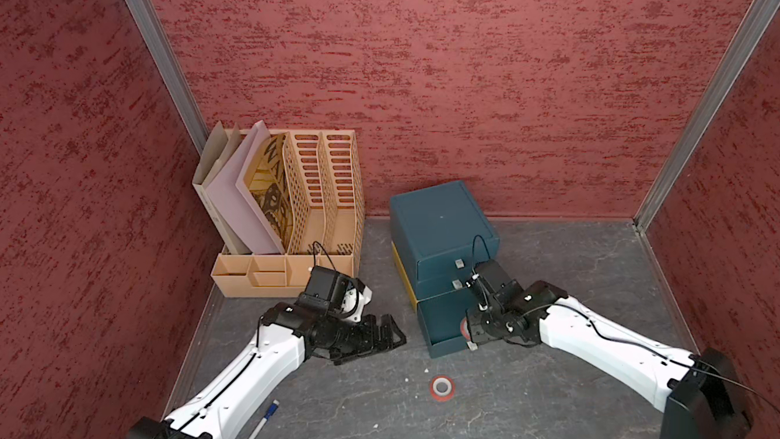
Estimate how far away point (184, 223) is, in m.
0.998
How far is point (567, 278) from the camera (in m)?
1.112
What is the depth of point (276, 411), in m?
0.878
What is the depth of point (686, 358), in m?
0.478
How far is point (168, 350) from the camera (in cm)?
94.0
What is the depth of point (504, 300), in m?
0.657
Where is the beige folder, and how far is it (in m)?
(230, 244), 1.010 m
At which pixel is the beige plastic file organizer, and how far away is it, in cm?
(318, 226), 119.5 cm
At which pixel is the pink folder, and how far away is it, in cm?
(247, 234), 100.7 cm
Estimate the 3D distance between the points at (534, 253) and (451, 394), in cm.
46.9
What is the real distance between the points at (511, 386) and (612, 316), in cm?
32.7
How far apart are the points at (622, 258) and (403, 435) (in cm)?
75.3
